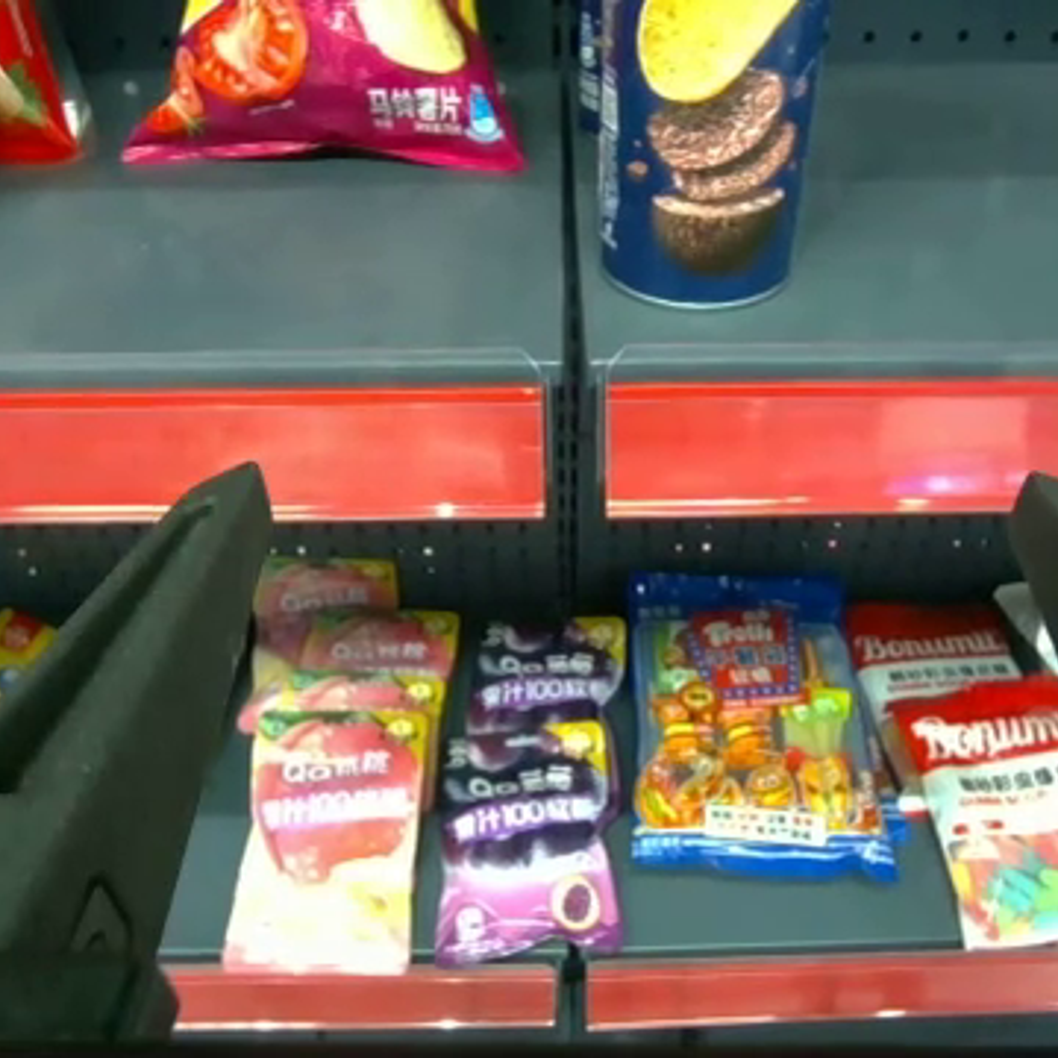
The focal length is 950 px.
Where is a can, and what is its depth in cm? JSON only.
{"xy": [709, 63], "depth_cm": 26.0}
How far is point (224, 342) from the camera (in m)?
0.291
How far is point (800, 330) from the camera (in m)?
0.287
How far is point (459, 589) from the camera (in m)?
0.759
